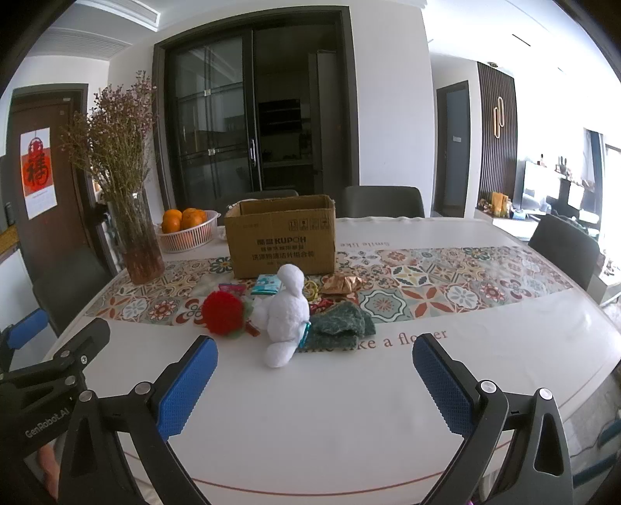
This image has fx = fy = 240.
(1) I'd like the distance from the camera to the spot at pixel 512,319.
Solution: 35 cm
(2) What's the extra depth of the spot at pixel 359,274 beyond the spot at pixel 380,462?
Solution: 35 cm
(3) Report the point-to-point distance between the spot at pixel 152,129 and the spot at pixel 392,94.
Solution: 185 cm
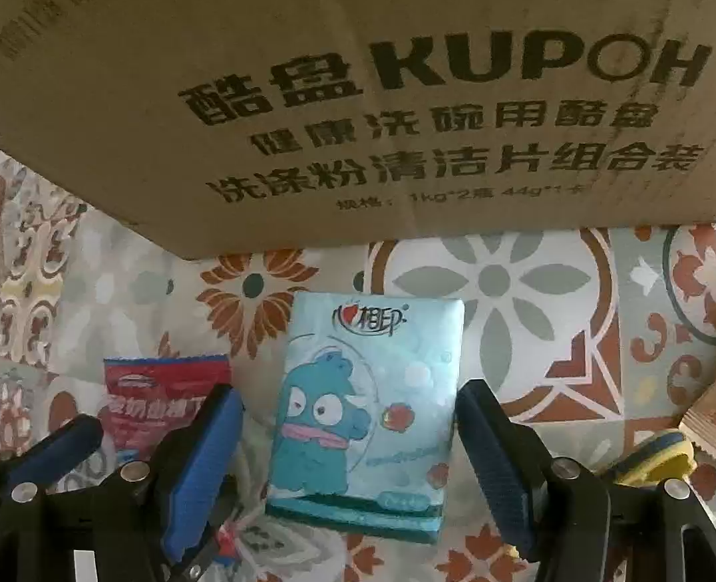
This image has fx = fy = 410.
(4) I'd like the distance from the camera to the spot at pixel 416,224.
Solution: 13 cm
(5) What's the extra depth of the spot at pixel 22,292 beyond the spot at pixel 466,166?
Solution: 12 cm
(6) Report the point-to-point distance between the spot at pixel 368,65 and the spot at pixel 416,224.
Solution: 7 cm
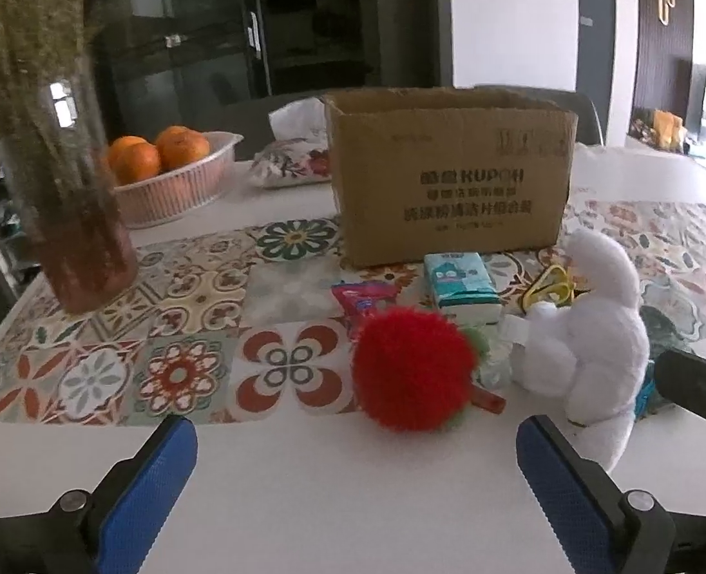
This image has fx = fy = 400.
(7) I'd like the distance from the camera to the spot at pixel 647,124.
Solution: 213 cm
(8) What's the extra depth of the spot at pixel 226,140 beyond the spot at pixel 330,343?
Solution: 33 cm
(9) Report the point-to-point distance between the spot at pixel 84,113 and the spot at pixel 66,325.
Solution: 23 cm
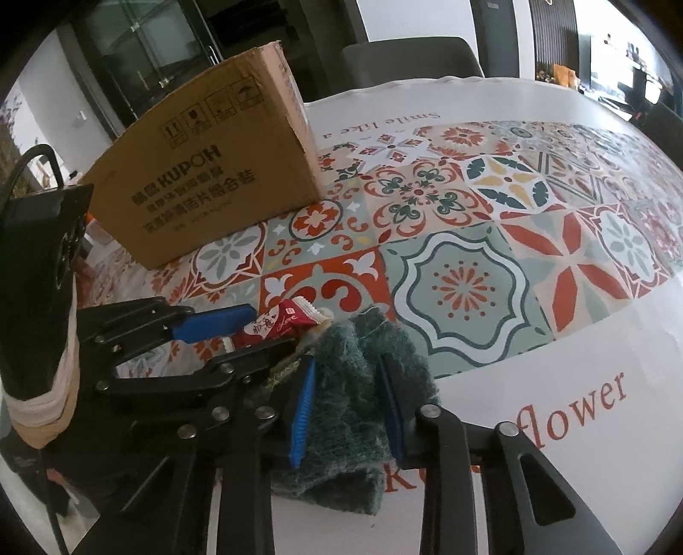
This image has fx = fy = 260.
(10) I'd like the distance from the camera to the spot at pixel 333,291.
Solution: 17 cm
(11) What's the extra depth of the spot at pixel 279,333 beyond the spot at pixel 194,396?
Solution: 6 cm
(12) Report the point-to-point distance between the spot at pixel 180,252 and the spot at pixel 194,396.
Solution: 22 cm
